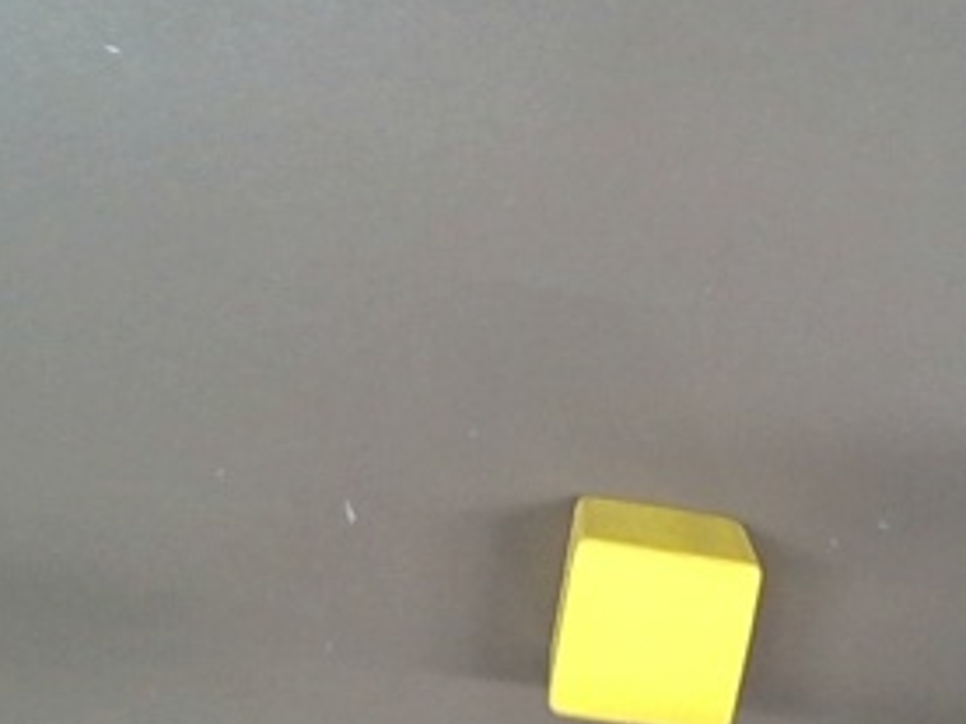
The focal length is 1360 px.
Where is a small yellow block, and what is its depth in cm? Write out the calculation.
Pixel: (663, 582)
Endpoints: (563, 603), (749, 632)
Size in pixels = sqrt((749 - 563)**2 + (632 - 603)**2) = 188 px
Actual size ~ 5.0 cm
Distance from the camera = focal length * actual size / size in pixels = 1360 * 5.0 / 188 = 36.2 cm
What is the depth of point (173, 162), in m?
0.37
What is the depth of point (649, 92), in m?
0.37
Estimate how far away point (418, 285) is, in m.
0.38
